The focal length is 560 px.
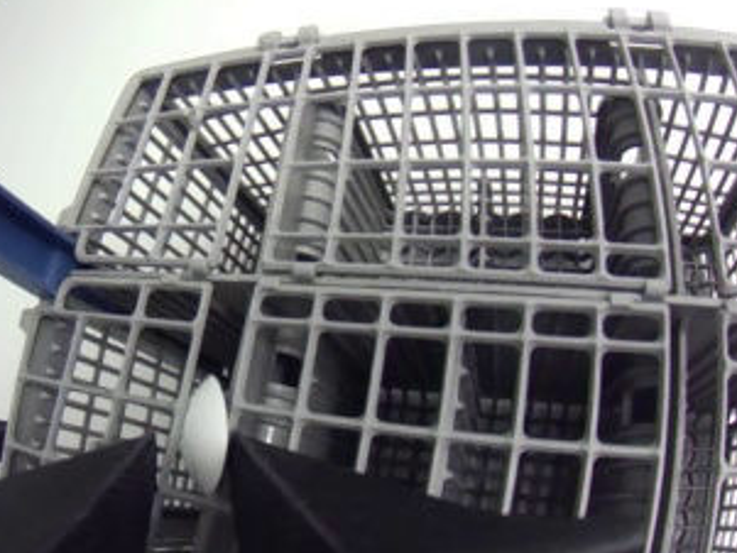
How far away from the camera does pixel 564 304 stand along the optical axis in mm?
107

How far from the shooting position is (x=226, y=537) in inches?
4.33

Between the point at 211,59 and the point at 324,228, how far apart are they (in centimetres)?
6.6

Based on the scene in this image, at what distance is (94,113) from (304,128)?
10.88 inches

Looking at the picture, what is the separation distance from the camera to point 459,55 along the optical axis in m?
0.143

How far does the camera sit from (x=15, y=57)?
16.84 inches

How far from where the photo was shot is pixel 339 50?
0.146 meters

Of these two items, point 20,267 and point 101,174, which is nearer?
point 20,267

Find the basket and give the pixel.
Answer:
[468,258]

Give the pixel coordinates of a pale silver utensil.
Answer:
(204, 434)

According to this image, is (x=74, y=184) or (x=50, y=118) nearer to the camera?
(x=74, y=184)

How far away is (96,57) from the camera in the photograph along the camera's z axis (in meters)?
0.379

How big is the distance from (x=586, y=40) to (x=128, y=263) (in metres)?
0.136

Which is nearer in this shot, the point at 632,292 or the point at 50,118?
the point at 632,292

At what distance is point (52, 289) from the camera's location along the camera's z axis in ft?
0.434

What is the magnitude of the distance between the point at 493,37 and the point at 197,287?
0.333 feet

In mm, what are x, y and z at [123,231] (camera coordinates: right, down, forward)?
(-66, -13, 142)

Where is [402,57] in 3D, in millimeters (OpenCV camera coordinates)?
(12, -59, 145)

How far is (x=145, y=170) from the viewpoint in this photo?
0.150 m
